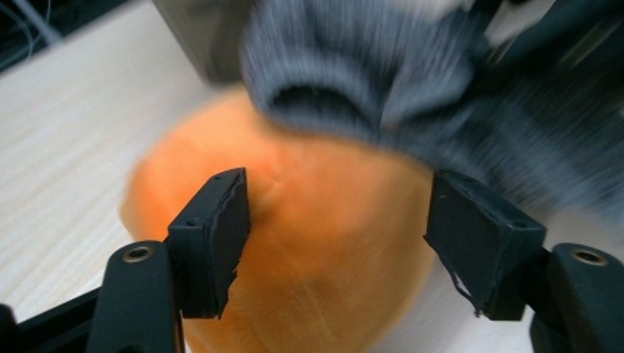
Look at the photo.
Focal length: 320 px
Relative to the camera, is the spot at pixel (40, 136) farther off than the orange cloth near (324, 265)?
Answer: yes
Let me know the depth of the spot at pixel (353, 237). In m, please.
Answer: 0.118 metres
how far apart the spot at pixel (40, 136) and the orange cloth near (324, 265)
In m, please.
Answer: 0.289 metres
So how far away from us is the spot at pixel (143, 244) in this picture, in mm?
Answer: 68 millimetres
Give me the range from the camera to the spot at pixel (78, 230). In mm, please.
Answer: 214 millimetres
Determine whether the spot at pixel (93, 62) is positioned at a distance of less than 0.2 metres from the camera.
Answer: no
